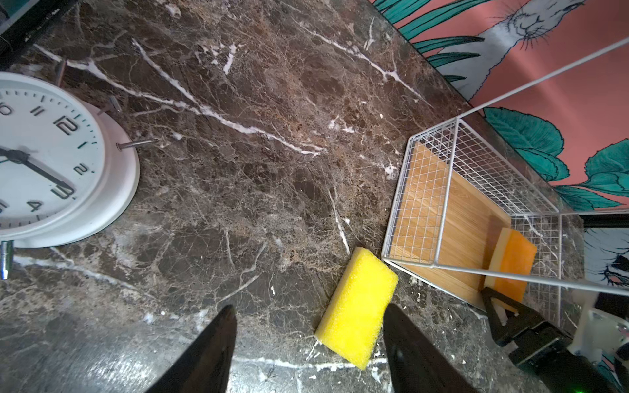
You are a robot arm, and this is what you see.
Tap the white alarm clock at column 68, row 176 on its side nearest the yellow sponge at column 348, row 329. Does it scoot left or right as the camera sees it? Left
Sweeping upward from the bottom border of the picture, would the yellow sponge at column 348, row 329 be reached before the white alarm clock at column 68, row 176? Yes
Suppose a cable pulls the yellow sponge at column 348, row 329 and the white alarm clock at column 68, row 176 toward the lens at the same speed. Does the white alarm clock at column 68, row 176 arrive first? Yes
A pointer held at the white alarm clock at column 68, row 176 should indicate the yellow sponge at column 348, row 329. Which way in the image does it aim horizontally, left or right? Right
